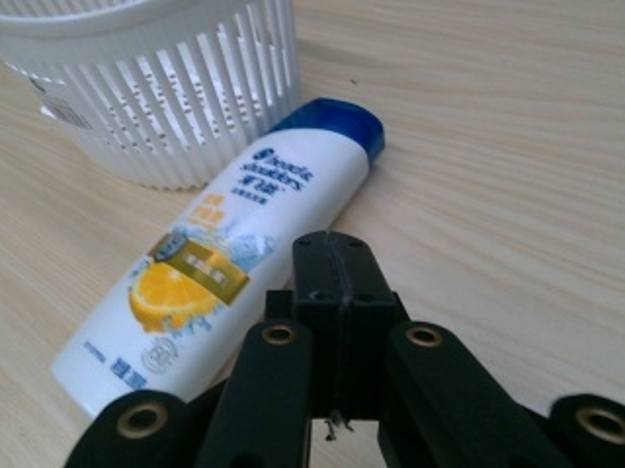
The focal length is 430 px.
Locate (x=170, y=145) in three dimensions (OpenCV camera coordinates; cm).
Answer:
(-6.7, -4.2, 19.5)

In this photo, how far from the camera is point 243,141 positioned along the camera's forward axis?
20.6cm

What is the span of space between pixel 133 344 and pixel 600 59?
27.7cm

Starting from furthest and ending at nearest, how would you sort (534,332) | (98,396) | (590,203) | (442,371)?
1. (590,203)
2. (534,332)
3. (98,396)
4. (442,371)

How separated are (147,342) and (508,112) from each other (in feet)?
0.69

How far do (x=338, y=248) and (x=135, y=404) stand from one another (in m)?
0.06

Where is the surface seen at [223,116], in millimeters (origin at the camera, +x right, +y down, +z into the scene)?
(-40, -53, 189)

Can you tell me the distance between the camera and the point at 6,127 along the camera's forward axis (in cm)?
28.0

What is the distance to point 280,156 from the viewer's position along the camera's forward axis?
184 millimetres

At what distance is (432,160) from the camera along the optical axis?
21.8cm

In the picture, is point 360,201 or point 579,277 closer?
point 579,277

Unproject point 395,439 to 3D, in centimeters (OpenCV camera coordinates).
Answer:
(1.3, 3.4, 7.1)

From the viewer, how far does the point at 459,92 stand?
9.58 inches

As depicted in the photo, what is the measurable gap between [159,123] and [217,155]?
0.03 m

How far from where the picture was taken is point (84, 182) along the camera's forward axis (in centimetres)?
24.1

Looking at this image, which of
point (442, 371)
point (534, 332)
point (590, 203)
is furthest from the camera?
point (590, 203)

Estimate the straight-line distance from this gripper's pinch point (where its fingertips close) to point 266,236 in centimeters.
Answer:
5.4

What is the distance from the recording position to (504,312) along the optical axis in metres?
0.17

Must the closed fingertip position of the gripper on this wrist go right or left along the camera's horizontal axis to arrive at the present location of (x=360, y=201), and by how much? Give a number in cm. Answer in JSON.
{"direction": "right", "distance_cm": 2.2}

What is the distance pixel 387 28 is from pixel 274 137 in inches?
5.82

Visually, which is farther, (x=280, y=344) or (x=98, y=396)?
(x=98, y=396)

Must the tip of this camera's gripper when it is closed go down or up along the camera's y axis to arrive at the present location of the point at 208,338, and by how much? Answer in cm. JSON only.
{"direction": "down", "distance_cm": 3.1}

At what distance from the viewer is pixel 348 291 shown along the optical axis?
79 mm

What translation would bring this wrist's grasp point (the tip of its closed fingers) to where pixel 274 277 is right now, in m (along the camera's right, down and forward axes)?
(-0.016, 0.011, 0.052)

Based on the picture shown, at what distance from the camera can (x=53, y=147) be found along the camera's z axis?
0.859 ft

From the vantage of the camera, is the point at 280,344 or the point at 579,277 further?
the point at 579,277

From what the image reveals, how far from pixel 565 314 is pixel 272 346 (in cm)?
14.4
